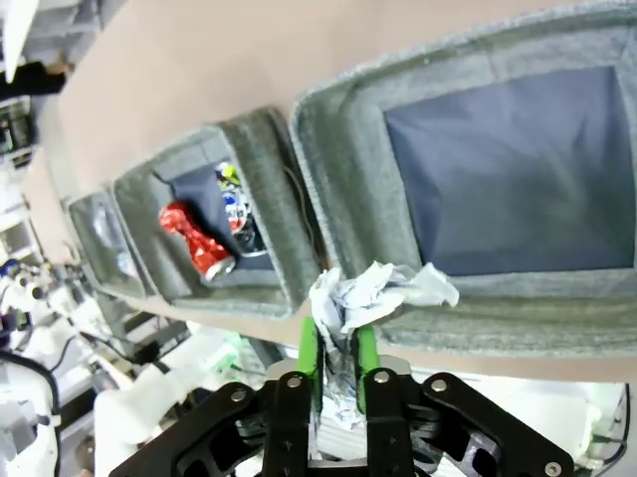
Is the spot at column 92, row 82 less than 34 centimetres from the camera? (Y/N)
N
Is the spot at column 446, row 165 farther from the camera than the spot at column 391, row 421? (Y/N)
Y
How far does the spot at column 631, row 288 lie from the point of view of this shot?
approx. 21.8 centimetres
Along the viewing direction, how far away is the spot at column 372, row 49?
approx. 28.6 centimetres
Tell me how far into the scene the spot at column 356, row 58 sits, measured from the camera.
approx. 29.8 centimetres
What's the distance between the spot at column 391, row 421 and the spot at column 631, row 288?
approx. 27.5 centimetres
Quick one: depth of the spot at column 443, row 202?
approx. 30.3 centimetres
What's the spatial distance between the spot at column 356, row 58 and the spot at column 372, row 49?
approx. 1.8 centimetres
